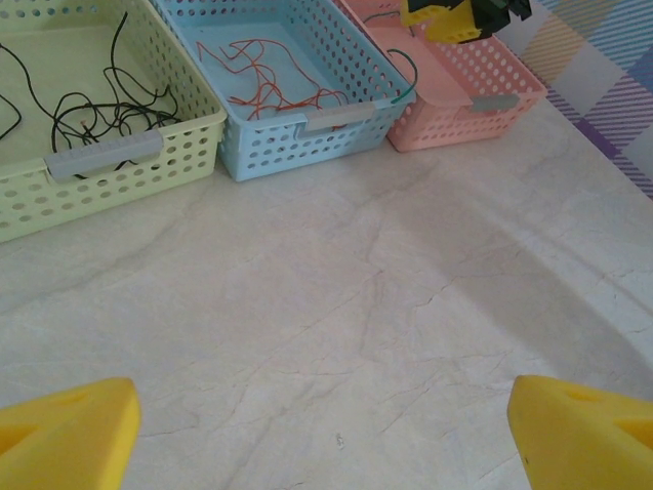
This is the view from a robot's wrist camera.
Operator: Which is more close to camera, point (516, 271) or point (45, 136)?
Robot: Point (45, 136)
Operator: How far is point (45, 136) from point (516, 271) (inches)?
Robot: 19.3 in
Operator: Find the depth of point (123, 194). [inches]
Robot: 13.5 in
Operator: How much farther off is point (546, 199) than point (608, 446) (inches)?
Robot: 18.1 in
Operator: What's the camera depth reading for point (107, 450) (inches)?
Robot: 3.2 in
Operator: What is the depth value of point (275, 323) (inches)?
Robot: 13.1 in
